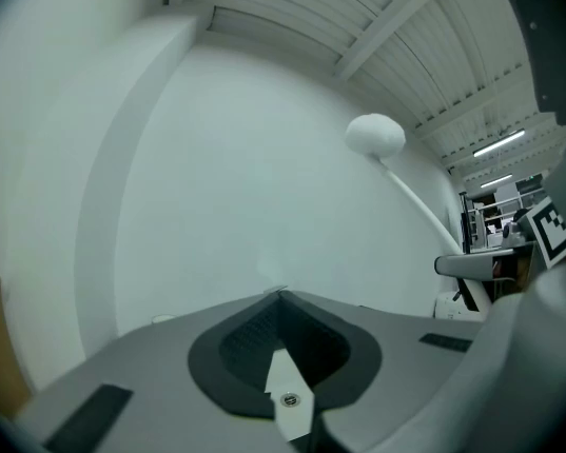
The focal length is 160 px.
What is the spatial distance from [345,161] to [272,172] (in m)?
0.57

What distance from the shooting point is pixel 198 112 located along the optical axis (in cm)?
62.1

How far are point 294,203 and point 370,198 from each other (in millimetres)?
641

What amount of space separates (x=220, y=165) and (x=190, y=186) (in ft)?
0.53

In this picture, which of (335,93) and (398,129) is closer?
(398,129)

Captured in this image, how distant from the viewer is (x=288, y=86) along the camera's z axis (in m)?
0.92

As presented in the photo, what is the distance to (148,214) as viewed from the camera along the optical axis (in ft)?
1.62

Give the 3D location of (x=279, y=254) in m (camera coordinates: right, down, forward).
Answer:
(-0.014, 0.124, 0.698)

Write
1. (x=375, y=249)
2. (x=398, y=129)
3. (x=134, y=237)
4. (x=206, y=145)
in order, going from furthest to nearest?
(x=375, y=249)
(x=206, y=145)
(x=134, y=237)
(x=398, y=129)

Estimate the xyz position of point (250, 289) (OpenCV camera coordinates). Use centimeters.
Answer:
(-13.2, 25.7, 62.2)

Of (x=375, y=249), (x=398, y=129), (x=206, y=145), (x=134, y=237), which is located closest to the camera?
(x=398, y=129)

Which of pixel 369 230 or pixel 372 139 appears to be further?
pixel 369 230

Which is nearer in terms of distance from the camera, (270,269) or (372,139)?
(372,139)

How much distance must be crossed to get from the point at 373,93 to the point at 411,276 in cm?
231.0

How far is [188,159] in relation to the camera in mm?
582

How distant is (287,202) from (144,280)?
67.7cm

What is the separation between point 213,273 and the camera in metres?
0.57

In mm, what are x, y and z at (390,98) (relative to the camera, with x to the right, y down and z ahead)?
(1564, -1807, 1603)

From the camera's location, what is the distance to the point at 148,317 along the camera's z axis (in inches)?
17.33

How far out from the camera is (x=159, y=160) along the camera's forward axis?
528 millimetres

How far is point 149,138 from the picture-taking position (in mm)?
511

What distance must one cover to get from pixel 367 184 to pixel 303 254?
2.461 feet

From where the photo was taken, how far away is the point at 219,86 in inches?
27.09
